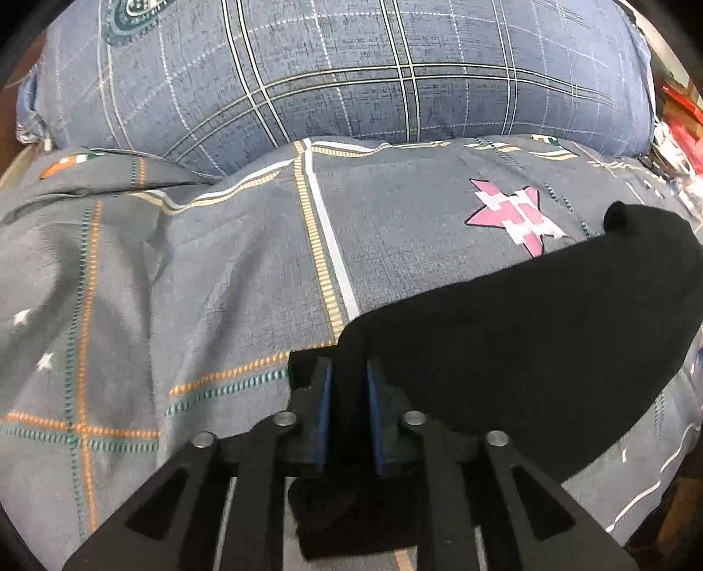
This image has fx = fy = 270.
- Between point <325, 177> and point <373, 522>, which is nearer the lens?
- Point <373, 522>
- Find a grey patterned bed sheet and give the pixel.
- <219, 272>
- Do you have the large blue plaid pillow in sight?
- Yes
